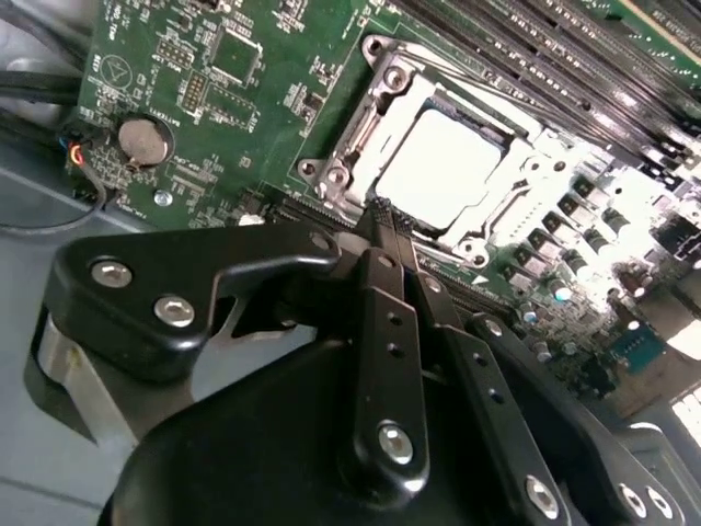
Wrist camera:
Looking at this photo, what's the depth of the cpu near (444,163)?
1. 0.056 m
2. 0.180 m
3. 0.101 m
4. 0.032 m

2

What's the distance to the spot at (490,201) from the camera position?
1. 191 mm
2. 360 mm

1

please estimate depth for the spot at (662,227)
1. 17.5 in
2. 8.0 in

2

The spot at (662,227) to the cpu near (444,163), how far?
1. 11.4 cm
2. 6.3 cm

1

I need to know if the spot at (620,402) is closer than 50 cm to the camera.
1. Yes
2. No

1

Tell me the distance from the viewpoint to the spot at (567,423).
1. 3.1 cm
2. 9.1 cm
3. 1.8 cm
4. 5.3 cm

2

